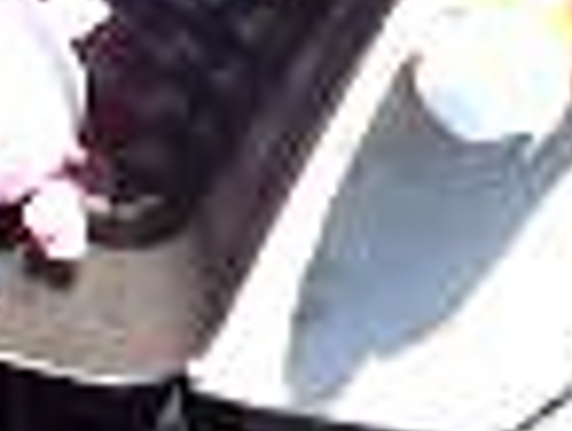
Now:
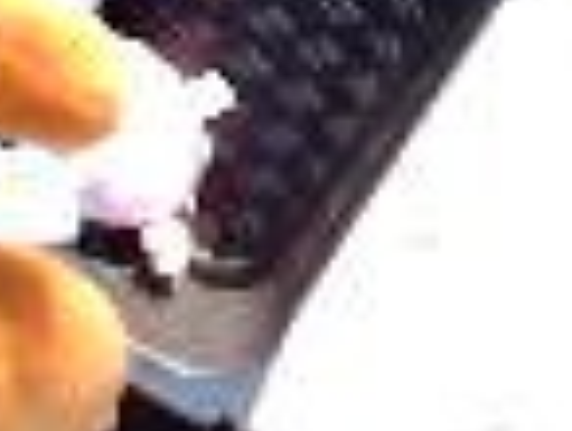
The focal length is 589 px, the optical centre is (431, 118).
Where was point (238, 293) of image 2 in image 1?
[156, 252]
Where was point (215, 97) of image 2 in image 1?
[84, 13]
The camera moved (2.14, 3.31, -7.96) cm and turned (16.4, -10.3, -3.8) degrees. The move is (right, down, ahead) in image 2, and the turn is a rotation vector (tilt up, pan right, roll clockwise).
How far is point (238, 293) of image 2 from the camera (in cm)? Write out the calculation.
In image 1: (156, 252)
Lens distortion: too large to triangulate
Depth by eye ≈ 37.9 cm
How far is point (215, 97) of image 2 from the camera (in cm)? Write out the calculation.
In image 1: (84, 13)
Lens distortion: too large to triangulate
Depth by eye ≈ 39.8 cm
